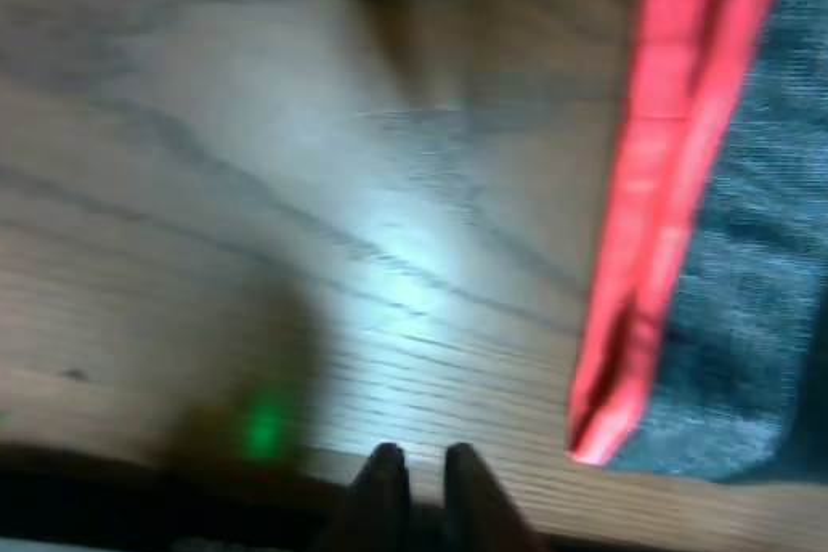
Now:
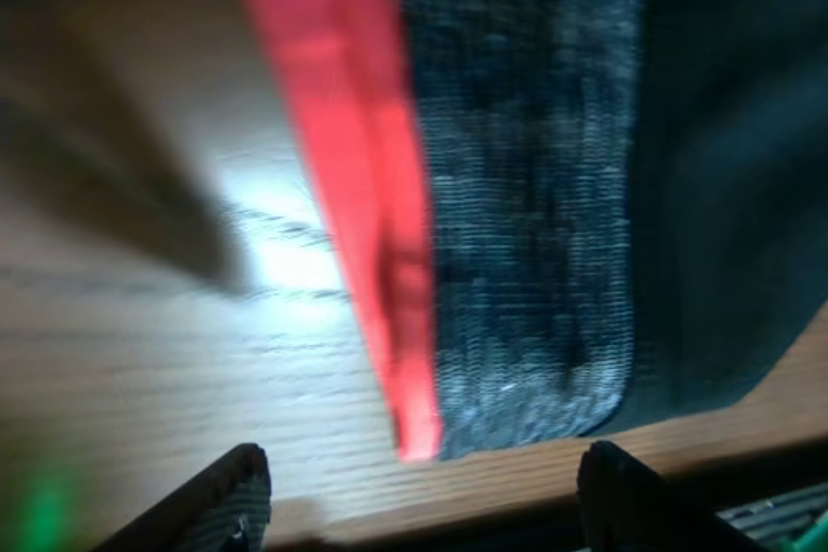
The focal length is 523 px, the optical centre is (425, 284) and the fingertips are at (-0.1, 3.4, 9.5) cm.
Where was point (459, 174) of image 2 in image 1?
[701, 277]
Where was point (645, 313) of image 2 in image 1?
[804, 399]
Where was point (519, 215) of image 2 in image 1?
[734, 312]
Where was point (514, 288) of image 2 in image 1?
[715, 358]
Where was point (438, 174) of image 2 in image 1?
[688, 274]
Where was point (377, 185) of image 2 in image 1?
[638, 271]
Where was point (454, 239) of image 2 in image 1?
[682, 316]
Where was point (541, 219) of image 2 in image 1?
[750, 318]
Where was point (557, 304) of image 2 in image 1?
[744, 376]
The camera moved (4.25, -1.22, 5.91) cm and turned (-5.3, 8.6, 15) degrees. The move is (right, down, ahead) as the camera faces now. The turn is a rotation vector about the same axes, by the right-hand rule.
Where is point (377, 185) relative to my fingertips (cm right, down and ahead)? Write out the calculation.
In image 1: (638, 271)
Lens distortion: small
Without the rotation = (638, 271) rotated by (5.3, -8.6, -15) degrees = (537, 182)
Disparity in x = 537 - 377 = 160 px
Pixels from centre = 537 - 425 = 112 px
Depth = (focal length × move right - pixels from centre × move ahead) / disparity = (523 × 4.25 - 112 × 5.91) / 160 = (2222.75 - 661.92) / 160 = 1560.83 / 160 = 9.8 cm
Right of the camera = (x - centre x) × depth / focal length = (377 - 425) × 9.8 / 523 = -0.9 cm
Down from the camera = (y - centre y) × depth / focal length = (185 - 284) × 9.8 / 523 = -1.9 cm
From the fingertips = (right, down, depth) - fingertips = (-0.9, -1.9, 9.8) - (-0.1, 3.4, 9.5) = (-0.8, -5.3, 0.3) cm
Between the fingers? no
